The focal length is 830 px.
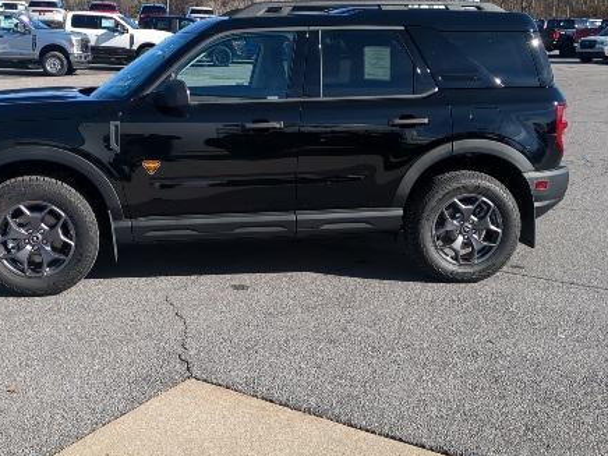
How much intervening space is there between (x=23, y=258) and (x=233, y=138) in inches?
60.9

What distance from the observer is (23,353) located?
14.4ft

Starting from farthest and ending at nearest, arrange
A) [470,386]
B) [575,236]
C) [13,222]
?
[575,236] → [13,222] → [470,386]

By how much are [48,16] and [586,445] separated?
1559 inches

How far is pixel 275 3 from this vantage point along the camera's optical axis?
18.9ft

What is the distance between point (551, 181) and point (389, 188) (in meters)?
1.17

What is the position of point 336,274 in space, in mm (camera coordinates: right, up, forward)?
(228, -322, 5894)

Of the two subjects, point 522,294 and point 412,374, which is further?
point 522,294

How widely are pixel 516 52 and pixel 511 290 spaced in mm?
1637

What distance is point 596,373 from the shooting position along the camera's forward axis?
4307mm

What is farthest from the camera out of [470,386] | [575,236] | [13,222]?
[575,236]

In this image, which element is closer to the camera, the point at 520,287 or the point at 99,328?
the point at 99,328

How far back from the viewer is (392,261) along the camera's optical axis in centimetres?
625

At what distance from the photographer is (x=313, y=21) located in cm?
554

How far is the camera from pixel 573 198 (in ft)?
27.9

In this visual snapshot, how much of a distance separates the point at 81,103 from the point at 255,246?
189 cm

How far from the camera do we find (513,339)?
4739 millimetres

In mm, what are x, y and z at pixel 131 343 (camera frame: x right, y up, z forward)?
(-943, -634, 4546)

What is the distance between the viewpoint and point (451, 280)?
5766mm

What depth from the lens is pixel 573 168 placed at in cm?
1026

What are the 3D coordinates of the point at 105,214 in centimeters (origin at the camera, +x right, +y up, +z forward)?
(-131, 9, 543)

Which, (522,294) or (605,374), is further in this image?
(522,294)

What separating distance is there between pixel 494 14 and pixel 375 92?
104 centimetres
